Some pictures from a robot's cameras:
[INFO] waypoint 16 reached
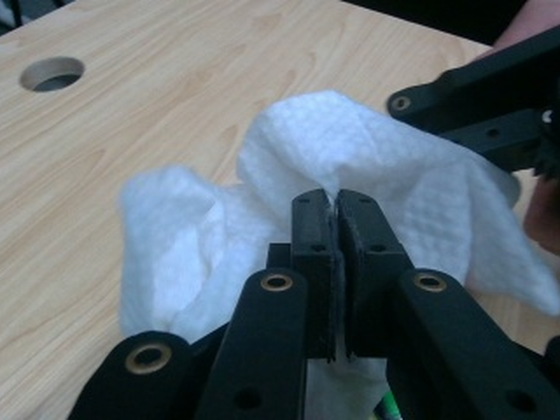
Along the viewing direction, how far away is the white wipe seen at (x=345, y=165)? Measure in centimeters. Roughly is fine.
11 centimetres.
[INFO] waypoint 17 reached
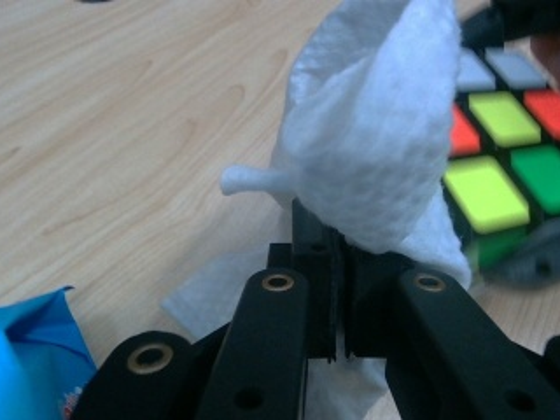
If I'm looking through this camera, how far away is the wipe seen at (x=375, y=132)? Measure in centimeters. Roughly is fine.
6 centimetres.
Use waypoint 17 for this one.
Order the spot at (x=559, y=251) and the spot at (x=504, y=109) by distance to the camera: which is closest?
The spot at (x=559, y=251).
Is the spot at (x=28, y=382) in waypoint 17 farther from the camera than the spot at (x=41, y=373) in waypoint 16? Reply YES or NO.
NO.
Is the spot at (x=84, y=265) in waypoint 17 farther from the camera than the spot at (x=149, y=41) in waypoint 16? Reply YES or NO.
NO.
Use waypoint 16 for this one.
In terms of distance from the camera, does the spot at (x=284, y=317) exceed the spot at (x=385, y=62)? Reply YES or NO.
NO.
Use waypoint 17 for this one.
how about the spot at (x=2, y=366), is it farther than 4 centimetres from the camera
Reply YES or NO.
YES.
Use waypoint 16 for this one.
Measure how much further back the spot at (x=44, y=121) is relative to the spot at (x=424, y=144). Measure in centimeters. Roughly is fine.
17 centimetres.
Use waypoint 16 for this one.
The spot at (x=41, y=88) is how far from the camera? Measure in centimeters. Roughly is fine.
33 centimetres.
